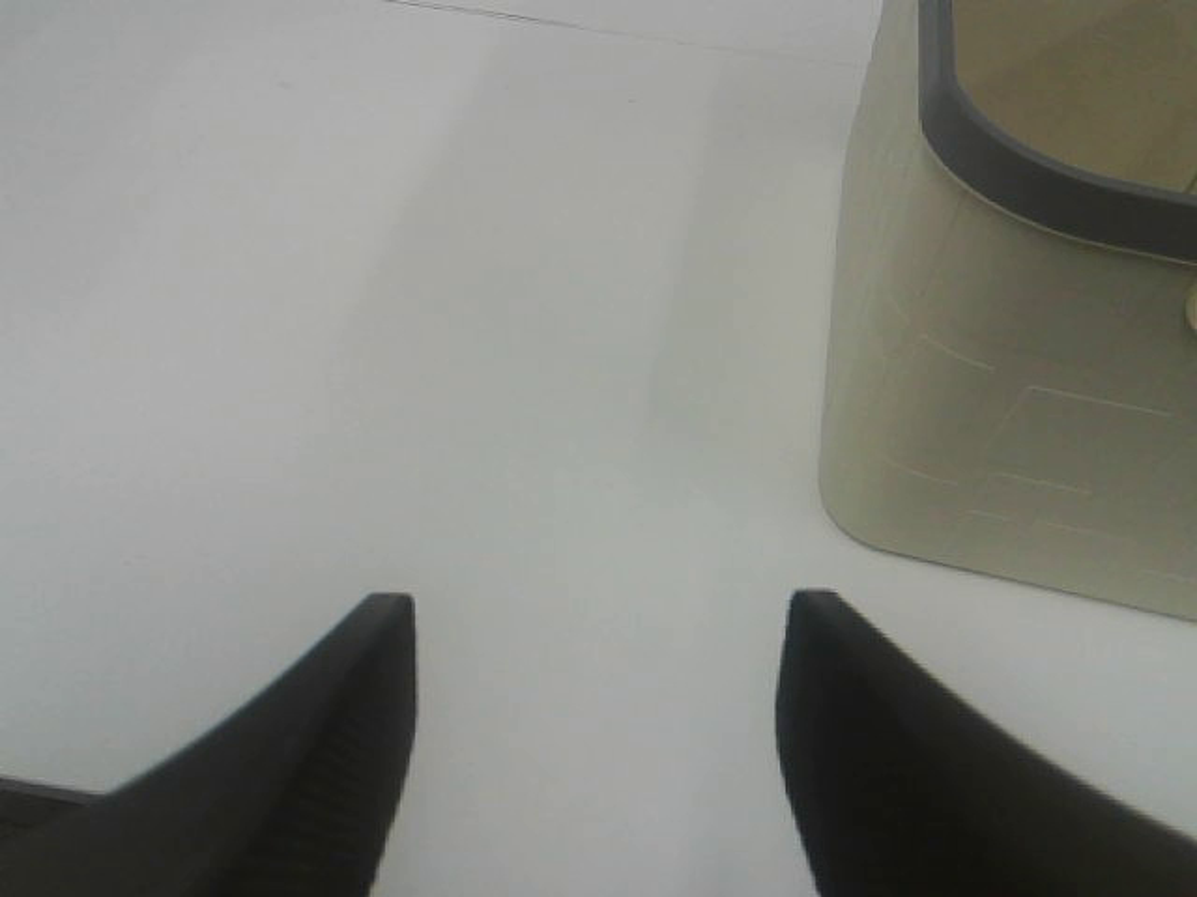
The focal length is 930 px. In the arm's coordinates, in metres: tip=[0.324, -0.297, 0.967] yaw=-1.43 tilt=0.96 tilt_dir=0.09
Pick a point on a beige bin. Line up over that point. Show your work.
Beige bin: pixel (1010, 393)
Where the gripper would land: below the image
Offset right in the image ≈ 0.156 m
Offset up in the image ≈ 0.145 m
Image right, in the arm's axes = (cos(yaw), sin(yaw)) = (cos(-1.43), sin(-1.43)) = (0.140, -0.990)
Image up, in the arm's axes = (-sin(yaw), cos(yaw)) = (0.990, 0.140)
Move = offset right × image right + offset up × image up = 0.156 × (0.140, -0.990) + 0.145 × (0.990, 0.140) = (0.165, -0.134) m
New position = tip + move = (0.324, -0.297) + (0.165, -0.134) = (0.489, -0.431) m
Distance to move = √(0.165² + (-0.134)²) = 0.213 m
Lined up before the move (within 0.02 m)? 0.213 ≥ 0.02, so no
